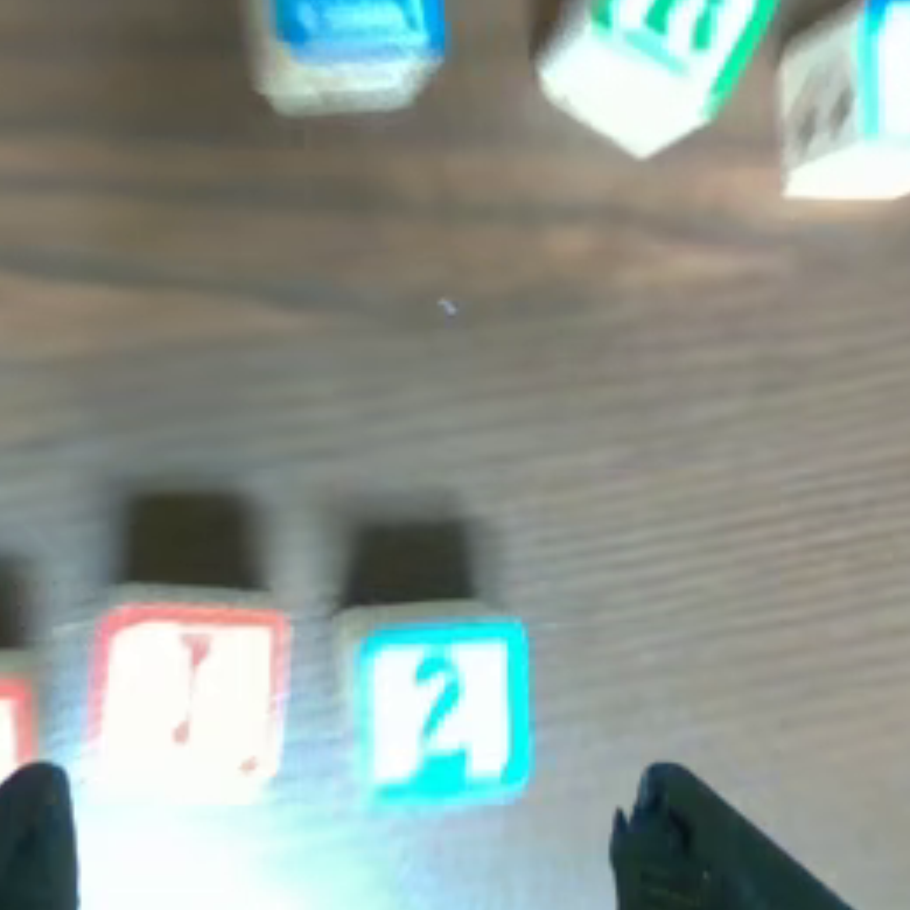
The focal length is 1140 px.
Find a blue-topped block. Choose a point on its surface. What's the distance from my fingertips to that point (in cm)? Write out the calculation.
Where the fingertips would meet: at (329, 832), depth: about 9.5 cm
Blue-topped block: at (446, 729), depth: about 20.0 cm
Forward = object depth - fingertip depth = 20.0 - 9.5 = 10.5 cm
Right of the fingertips: about 1.9 cm
Down from the fingertips: about 1.9 cm
Straight-line distance = sqrt(forward^2 + right^2 + down^2) = sqrt(10.5^2 + 1.9^2 + 1.9^2) = 10.8 cm
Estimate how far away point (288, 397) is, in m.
0.226
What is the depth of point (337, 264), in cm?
22.8
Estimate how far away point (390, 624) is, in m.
0.224
